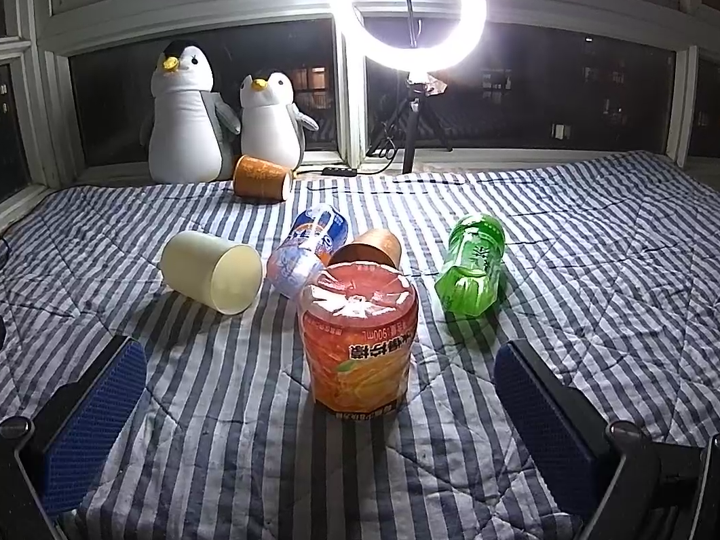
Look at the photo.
Which should a helper touch first if told to work through the objects from right to left in this photo, the orange jar seen at 359,310 or the green bottle seen at 469,276?
the green bottle

With a depth crop keeping only points closer than some threshold, which of the orange jar seen at 359,310 or the brown cup seen at 257,178 could be kept while the other is removed?
the orange jar

Should the operator aim the camera further right or left to push the green bottle seen at 469,276 out of the frame sooner?
left

After applying np.flipud to the image, which would appear lower, the brown cup seen at 257,178 or the orange jar seen at 359,310?
the brown cup

Cropping slivers off the image's lower edge, which object is lost sooner, the green bottle seen at 469,276 or the brown cup seen at 257,178?
the green bottle

